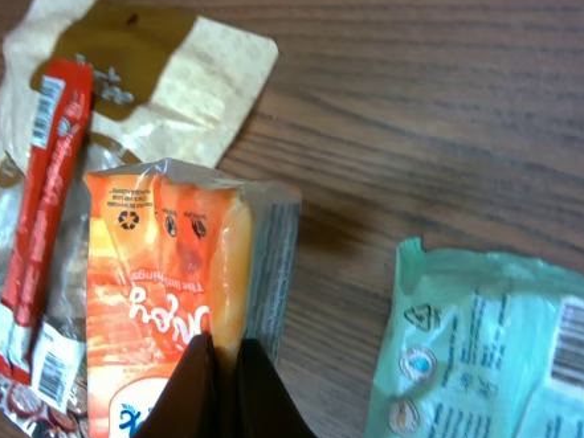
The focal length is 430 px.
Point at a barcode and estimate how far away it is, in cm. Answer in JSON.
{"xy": [52, 85], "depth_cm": 20.2}
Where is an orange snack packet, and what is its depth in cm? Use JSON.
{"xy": [192, 229], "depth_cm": 9.6}
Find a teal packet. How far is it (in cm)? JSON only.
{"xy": [519, 350], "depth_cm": 13.4}
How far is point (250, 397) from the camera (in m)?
0.066
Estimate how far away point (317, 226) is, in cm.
18.1
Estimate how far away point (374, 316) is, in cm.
17.1
